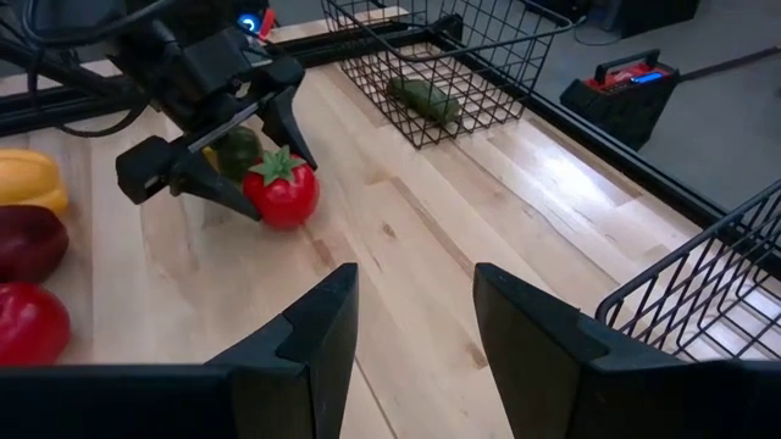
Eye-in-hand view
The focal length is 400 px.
<question>I need the red tomato @ [33, 312] at the green fruit @ [416, 92]. Do I move it left or right in the picture?
A) left
B) right</question>
<answer>B) right</answer>
<question>Using the green fruit @ [416, 92] as the baseline, is the red tomato @ [33, 312] closer to the camera or farther from it?
A) farther
B) closer</question>
<answer>B) closer</answer>
<question>The red tomato @ [33, 312] stays where it is. Does the green fruit @ [416, 92] need to move up or down in the image to get there?
A) down
B) up</question>
<answer>A) down</answer>
